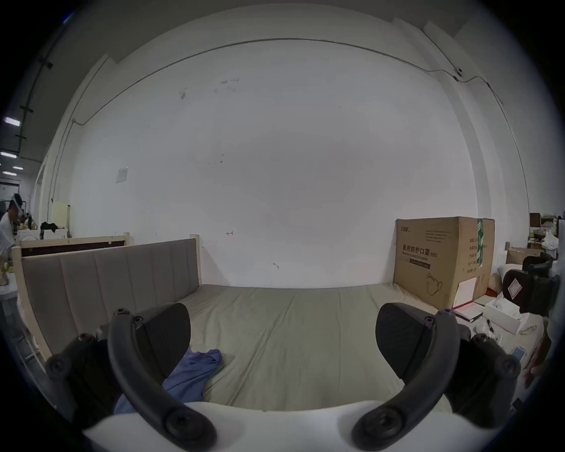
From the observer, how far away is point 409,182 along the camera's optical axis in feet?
3.55

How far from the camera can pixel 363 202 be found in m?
1.12

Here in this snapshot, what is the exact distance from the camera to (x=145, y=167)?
121.2 cm

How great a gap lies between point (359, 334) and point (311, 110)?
150.0 cm

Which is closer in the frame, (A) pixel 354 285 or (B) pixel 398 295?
(B) pixel 398 295

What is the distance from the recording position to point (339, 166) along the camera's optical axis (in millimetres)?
1124

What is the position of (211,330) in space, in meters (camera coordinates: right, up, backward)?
(-0.299, -0.435, -0.579)

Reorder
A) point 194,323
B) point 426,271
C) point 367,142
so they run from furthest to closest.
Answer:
point 367,142
point 426,271
point 194,323

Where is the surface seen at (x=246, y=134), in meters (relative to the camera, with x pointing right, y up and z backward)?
(-0.285, 0.723, -1.158)

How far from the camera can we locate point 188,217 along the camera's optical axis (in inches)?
46.52

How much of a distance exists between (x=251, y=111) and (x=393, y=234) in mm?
1497

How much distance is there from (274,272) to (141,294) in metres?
0.84

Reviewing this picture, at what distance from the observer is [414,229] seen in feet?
2.92

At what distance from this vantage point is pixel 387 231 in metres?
1.11

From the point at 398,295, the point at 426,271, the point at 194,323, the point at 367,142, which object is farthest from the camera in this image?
the point at 367,142

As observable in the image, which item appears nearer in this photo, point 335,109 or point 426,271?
point 426,271

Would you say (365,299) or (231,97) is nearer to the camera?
(365,299)

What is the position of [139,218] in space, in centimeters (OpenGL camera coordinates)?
(-136.1, 8.1, -121.2)

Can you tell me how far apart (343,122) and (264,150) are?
680 millimetres

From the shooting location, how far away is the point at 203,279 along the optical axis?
117.5 centimetres

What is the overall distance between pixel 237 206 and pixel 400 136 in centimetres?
149.1

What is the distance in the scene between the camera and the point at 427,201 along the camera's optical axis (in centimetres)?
106.6

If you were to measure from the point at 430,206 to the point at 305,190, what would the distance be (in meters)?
1.11
